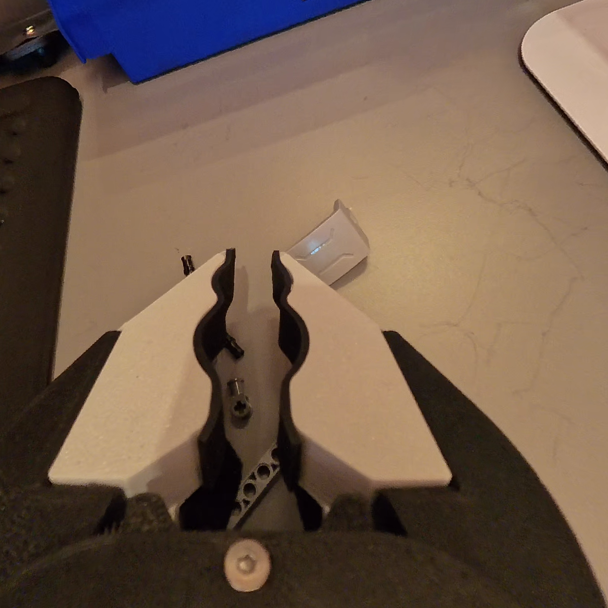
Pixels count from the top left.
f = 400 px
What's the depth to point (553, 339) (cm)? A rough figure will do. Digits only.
16

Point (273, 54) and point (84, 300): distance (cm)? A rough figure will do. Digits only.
18

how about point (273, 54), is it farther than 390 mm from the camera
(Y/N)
N

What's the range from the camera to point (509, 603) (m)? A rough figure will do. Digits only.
0.05

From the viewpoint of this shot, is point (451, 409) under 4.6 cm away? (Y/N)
N

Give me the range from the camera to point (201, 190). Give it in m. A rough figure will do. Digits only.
0.21

